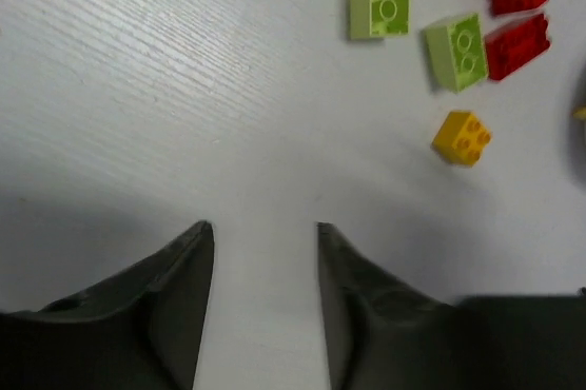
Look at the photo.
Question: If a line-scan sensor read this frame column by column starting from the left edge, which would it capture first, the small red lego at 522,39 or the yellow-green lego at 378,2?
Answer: the yellow-green lego

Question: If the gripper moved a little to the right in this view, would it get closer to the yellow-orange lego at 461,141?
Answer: yes

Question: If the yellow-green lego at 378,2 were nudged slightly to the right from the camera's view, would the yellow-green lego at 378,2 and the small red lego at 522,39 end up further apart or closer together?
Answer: closer together

